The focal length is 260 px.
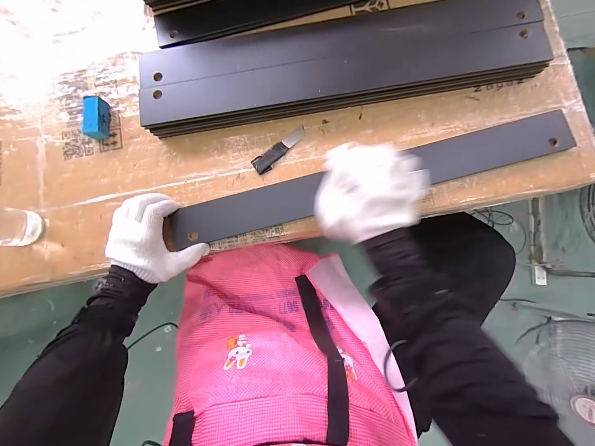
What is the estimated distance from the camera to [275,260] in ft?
1.68

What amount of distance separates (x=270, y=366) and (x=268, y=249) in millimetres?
211

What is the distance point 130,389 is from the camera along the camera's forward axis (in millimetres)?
584

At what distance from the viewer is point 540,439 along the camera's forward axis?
8.19 inches

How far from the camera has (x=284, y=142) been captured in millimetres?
407

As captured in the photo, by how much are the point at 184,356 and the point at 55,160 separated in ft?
1.23

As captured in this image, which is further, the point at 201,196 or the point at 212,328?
the point at 212,328

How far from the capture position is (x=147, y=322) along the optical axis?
0.78m

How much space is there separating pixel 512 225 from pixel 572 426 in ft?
2.43

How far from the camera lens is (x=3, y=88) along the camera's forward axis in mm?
433

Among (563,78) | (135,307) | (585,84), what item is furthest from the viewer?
(585,84)

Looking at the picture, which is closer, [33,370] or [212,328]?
[33,370]

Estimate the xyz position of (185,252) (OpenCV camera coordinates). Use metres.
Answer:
(-0.164, 0.043, 0.375)

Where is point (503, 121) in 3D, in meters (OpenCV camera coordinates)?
(0.313, -0.155, 0.390)

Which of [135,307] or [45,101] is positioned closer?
[135,307]

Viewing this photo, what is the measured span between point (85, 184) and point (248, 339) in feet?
1.19

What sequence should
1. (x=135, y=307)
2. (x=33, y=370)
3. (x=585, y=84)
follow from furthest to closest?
(x=585, y=84)
(x=135, y=307)
(x=33, y=370)

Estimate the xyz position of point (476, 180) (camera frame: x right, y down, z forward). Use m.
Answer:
(0.267, -0.063, 0.383)

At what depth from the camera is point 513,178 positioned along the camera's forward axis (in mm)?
381

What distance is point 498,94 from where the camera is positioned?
0.40 metres

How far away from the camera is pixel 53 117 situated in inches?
16.39

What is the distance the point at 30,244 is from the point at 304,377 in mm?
463

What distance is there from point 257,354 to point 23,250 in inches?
15.66
